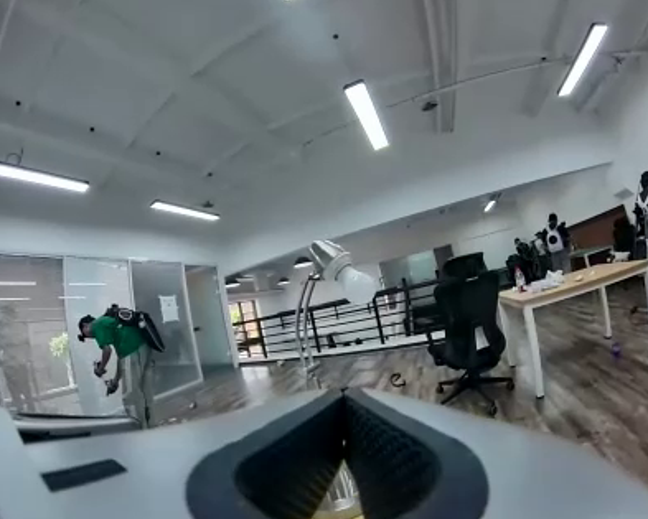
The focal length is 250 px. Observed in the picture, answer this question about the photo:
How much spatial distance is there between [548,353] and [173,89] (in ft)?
16.954

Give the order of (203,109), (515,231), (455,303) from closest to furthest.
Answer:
(455,303) → (203,109) → (515,231)

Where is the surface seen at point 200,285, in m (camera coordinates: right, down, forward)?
(-2.721, 0.569, 5.188)

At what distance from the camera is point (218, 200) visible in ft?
16.812

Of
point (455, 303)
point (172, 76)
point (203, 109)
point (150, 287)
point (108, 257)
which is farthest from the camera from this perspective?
point (150, 287)

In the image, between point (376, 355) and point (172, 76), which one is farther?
point (376, 355)

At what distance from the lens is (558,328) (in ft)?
7.833

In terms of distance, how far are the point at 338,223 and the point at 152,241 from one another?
3.577 meters

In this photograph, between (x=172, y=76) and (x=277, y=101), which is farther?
(x=277, y=101)

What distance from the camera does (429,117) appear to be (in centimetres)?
352.0

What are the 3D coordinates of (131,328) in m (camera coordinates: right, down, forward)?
(-2.069, 0.724, 2.263)

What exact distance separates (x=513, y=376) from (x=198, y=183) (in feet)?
18.157

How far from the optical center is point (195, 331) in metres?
4.810

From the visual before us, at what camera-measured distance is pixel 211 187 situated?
4683mm

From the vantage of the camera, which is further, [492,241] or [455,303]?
[492,241]

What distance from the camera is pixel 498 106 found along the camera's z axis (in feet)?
10.318

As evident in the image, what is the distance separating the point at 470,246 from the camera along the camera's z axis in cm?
526.9

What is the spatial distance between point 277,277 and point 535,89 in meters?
6.353

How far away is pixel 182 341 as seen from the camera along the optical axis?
13.961 feet

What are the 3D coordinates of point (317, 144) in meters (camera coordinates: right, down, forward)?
(-0.128, -1.990, 4.085)

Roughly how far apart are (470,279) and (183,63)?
352.2 cm

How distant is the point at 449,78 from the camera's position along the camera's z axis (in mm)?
2669

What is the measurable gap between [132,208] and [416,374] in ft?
17.546
